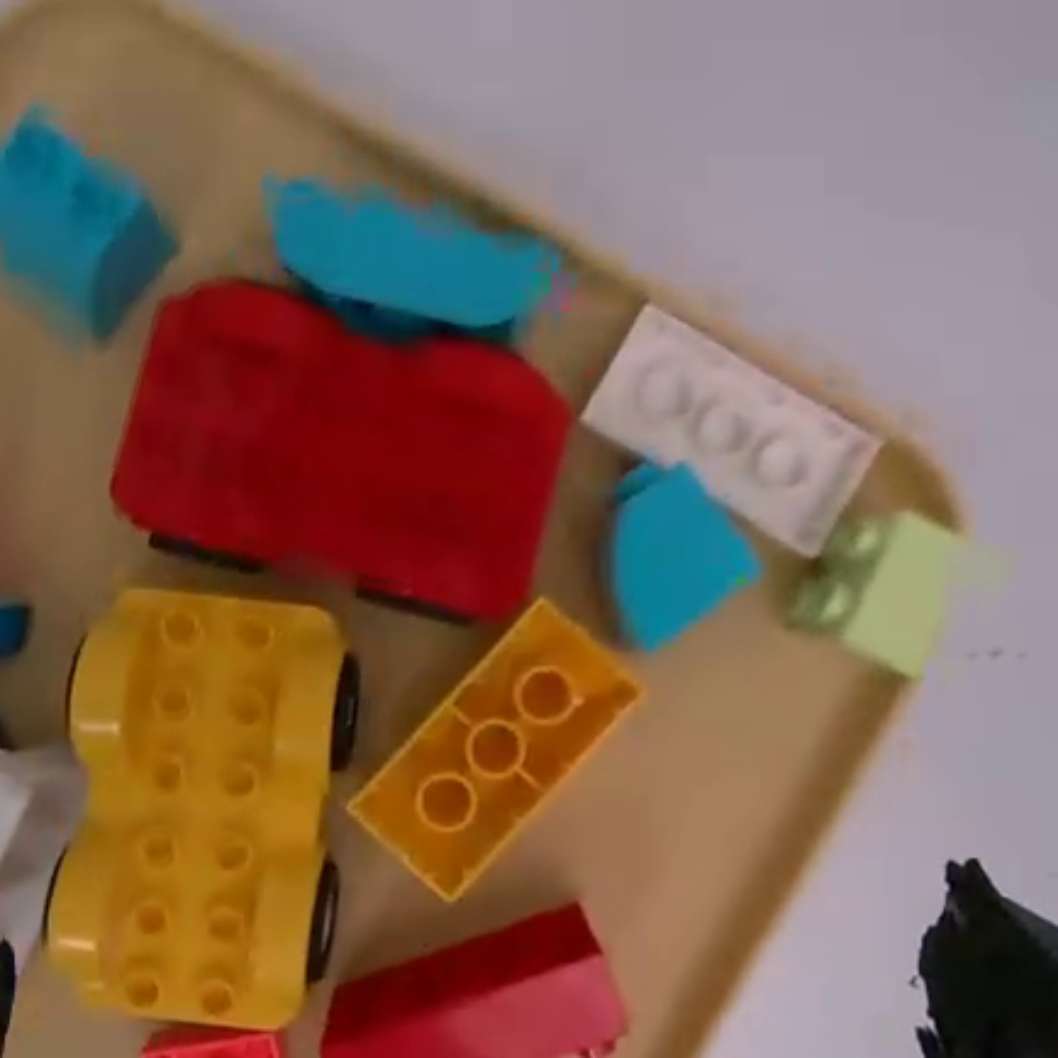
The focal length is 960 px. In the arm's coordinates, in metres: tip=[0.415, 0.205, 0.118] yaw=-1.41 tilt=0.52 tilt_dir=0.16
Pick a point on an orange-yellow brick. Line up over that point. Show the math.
Orange-yellow brick: pixel (496, 749)
Spot straight below the gripper: (456, 783)
Error right in the picture ≈ 0.009 m
Error up in the picture ≈ 0.008 m
Picture right, in the arm's axes = (cos(yaw), sin(yaw)) = (cos(-1.41), sin(-1.41)) = (0.160, -0.987)
Picture up, in the arm's axes = (-sin(yaw), cos(yaw)) = (0.987, 0.160)
Move = error right × picture right + error up × picture up = 0.009 × (0.160, -0.987) + 0.008 × (0.987, 0.160) = (0.009, -0.008) m
Target = tip + move = (0.415, 0.205) + (0.009, -0.008) = (0.424, 0.197) m
Length of the move = √(0.009² + (-0.008)²) = 0.012 m
Lined up already (within 0.02 m)? 0.012 < 0.02, so yes
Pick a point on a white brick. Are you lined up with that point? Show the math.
White brick: pixel (730, 430)
Spot straight below the gripper: (456, 783)
Error right in the picture ≈ 0.066 m
Error up in the picture ≈ 0.082 m
Picture right, in the arm's axes = (cos(yaw), sin(yaw)) = (cos(-1.41), sin(-1.41)) = (0.160, -0.987)
Picture up, in the arm's axes = (-sin(yaw), cos(yaw)) = (0.987, 0.160)
Move = error right × picture right + error up × picture up = 0.066 × (0.160, -0.987) + 0.082 × (0.987, 0.160) = (0.091, -0.052) m
Target = tip + move = (0.415, 0.205) + (0.091, -0.052) = (0.506, 0.153) m
Length of the move = √(0.091² + (-0.052)²) = 0.105 m
Lined up (within 0.02 m)? 0.105 ≥ 0.02, so no
